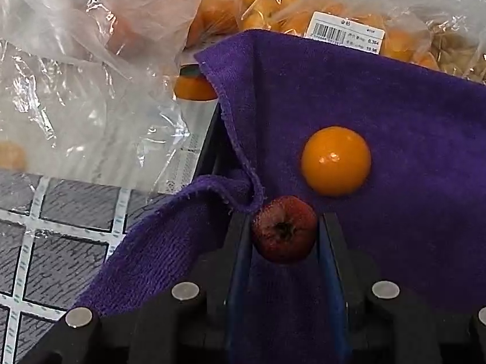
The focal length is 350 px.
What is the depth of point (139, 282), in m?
0.094
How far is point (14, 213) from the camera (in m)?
0.127
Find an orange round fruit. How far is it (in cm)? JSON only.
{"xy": [335, 161], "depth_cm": 15.8}
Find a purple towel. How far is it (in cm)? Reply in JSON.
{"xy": [450, 195], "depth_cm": 19.0}
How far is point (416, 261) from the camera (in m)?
0.156
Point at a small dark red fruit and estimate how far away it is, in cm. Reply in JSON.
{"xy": [283, 236], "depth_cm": 10.5}
